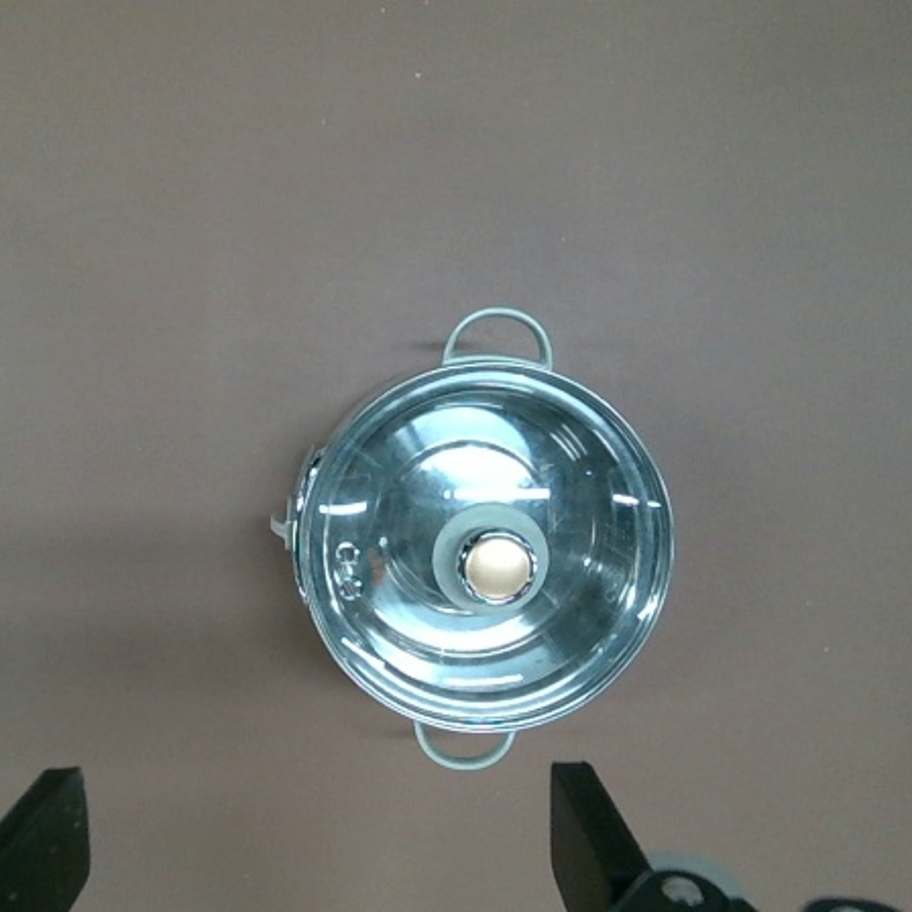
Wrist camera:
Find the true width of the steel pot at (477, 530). 0.244m.
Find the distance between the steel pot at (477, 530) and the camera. 0.467m.
